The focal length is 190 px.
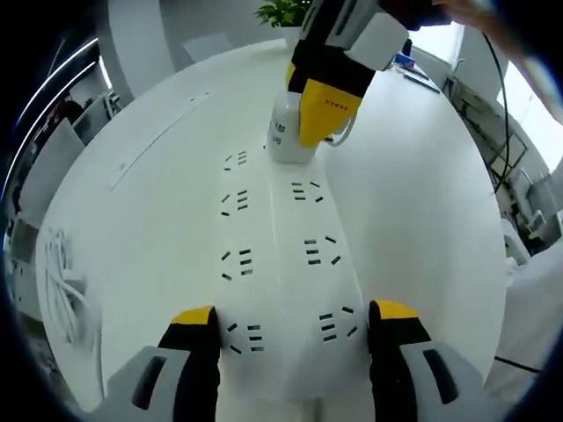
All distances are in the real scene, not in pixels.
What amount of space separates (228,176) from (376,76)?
524 millimetres

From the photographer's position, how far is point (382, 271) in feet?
0.41

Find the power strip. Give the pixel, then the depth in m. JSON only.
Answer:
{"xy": [281, 255], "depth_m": 0.109}

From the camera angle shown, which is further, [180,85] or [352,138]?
[180,85]

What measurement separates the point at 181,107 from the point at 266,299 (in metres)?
0.39

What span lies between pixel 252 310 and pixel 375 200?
0.440 feet

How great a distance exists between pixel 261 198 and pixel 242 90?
0.946 ft

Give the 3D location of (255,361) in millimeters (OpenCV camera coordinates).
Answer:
(-19, 79, 81)

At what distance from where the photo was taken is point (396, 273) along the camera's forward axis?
12.3 cm

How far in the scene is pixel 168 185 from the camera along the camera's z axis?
6.82 inches

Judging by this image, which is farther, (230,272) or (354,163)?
(354,163)

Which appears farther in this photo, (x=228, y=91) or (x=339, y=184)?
(x=228, y=91)

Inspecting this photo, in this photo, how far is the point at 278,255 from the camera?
109 mm

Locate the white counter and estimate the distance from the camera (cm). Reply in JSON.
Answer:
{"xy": [422, 202], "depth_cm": 15.4}

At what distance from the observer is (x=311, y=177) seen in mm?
144

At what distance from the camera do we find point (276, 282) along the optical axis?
10.1 centimetres

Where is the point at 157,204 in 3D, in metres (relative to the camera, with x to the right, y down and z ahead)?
(-0.139, -0.016, 0.162)

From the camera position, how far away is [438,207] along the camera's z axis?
151mm

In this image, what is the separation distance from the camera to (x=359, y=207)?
15.2cm
